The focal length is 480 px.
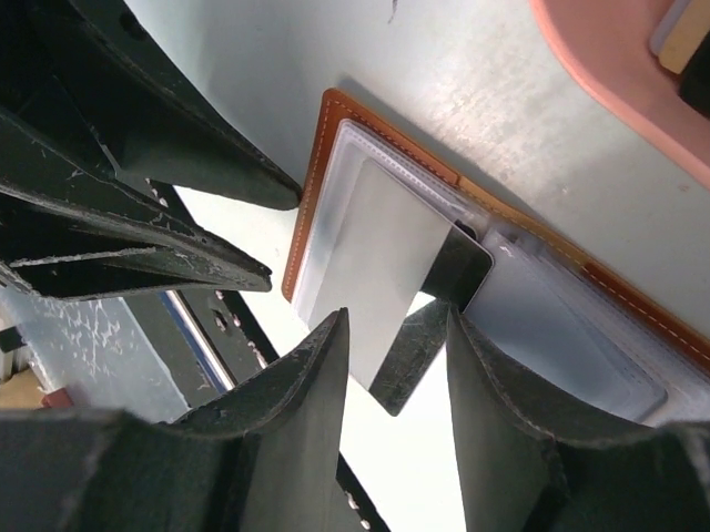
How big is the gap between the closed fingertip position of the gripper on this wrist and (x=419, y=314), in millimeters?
13

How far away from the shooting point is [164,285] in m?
0.18

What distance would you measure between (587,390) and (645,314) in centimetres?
2.5

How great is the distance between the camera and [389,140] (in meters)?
0.16

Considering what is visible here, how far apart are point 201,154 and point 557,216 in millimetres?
128

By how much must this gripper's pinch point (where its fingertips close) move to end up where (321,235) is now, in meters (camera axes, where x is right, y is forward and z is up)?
(-0.026, 0.039, 0.029)

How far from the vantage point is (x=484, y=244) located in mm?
134

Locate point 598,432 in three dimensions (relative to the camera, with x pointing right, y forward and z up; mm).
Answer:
(33, 62, -23)

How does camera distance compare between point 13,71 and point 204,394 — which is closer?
point 13,71

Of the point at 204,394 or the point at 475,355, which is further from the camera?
the point at 204,394

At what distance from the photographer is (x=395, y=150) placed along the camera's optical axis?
153mm

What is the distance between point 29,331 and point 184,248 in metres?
0.57

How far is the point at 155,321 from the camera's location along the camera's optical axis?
0.34 metres

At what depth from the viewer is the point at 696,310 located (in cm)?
11.2

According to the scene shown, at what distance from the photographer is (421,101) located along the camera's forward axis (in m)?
0.15

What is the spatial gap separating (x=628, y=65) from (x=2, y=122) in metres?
0.15

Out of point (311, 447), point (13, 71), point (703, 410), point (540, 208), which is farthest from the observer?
point (13, 71)

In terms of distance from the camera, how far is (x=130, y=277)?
0.593 ft

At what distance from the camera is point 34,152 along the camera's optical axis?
0.13 m

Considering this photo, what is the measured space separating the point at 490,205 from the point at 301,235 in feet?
0.29

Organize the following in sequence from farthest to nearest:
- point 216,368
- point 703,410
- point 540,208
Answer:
point 216,368 → point 540,208 → point 703,410

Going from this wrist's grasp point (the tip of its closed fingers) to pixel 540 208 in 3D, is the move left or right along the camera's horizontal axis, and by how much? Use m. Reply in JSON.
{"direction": "right", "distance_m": 0.039}

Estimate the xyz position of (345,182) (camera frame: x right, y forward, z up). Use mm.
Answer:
(-3, 168, 29)

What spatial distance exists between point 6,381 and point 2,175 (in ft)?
2.51

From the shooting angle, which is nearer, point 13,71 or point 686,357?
point 686,357

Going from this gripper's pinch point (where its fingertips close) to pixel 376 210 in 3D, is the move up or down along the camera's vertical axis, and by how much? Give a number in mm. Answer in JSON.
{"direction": "up", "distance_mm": 36}

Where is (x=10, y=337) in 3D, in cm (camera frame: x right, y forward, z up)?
(-43.8, 65.3, -9.1)
